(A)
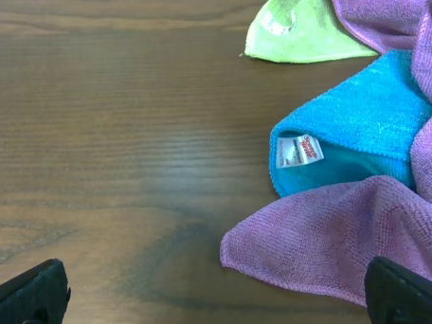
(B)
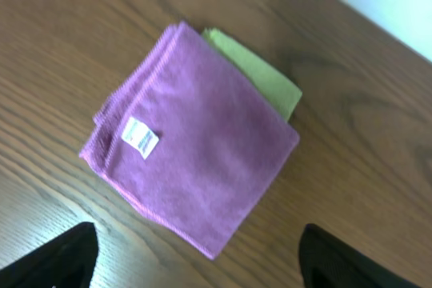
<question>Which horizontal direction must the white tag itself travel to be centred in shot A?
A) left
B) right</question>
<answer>A)</answer>
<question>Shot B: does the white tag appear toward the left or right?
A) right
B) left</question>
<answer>B)</answer>
